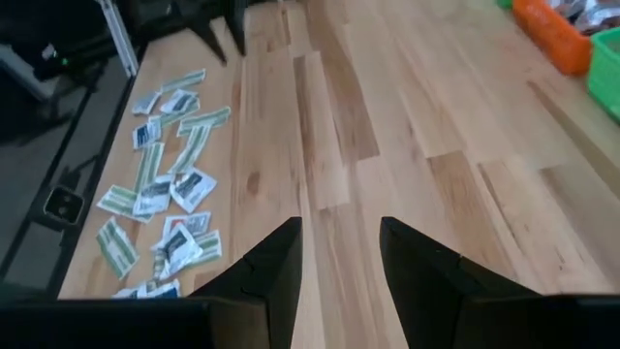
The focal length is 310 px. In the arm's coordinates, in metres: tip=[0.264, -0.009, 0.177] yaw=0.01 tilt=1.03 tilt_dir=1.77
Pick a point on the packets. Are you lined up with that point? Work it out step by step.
Packets: at (166, 184)
Where the gripper would land if it went straight down: (397, 329)
Offset right in the picture ≈ -0.272 m
Offset up in the picture ≈ 0.185 m
Picture right, in the arm's axes = (cos(yaw), sin(yaw)) = (cos(0.01), sin(0.01)) = (1.000, 0.010)
Picture up, in the arm's axes = (-sin(yaw), cos(yaw)) = (-0.010, 1.000)
Move = offset right · picture right + offset up · picture up = -0.272 · (1.000, 0.010) + 0.185 · (-0.010, 1.000) = (-0.274, 0.182) m
Target = tip + move = (0.264, -0.009) + (-0.274, 0.182) = (-0.010, 0.173) m
Distance to move = √((-0.274)² + 0.182²) = 0.329 m
Lined up (within 0.02 m)? 0.329 ≥ 0.02, so no
